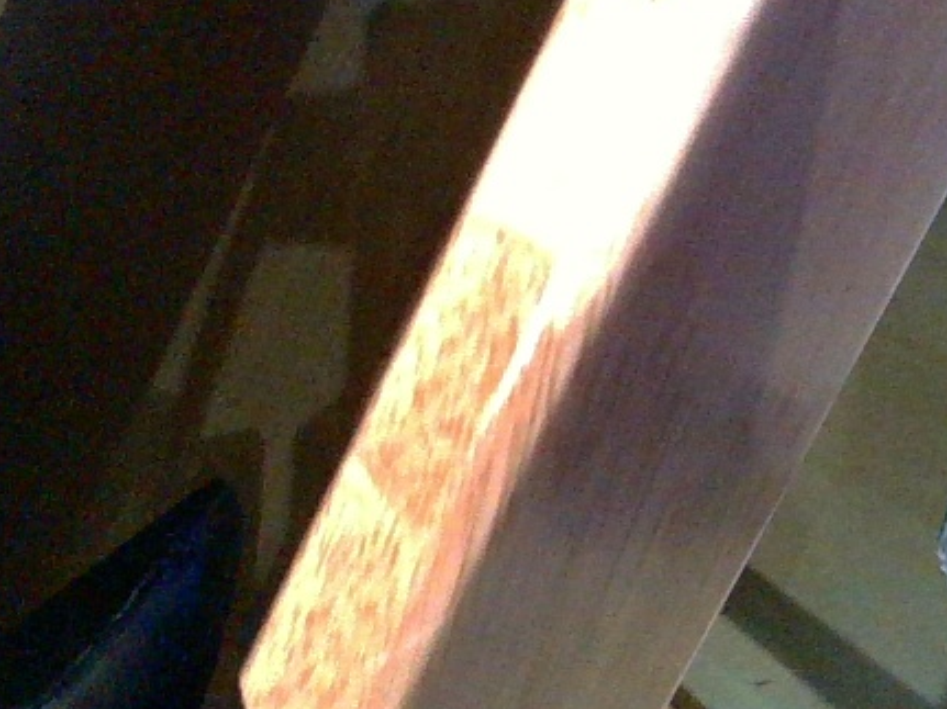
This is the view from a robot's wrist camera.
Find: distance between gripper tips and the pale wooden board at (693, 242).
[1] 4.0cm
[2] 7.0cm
1
